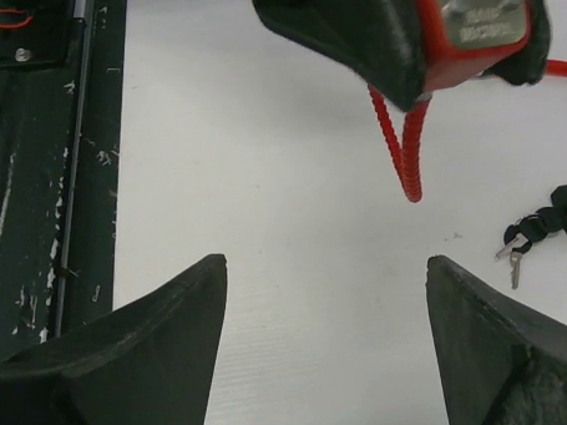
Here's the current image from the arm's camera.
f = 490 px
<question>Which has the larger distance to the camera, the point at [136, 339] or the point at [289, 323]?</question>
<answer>The point at [289, 323].</answer>
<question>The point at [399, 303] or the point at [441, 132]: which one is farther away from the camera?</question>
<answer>The point at [441, 132].</answer>
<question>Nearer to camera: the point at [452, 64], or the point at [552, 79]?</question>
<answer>The point at [452, 64].</answer>
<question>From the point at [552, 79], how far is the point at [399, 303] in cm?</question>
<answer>29.1 cm.</answer>
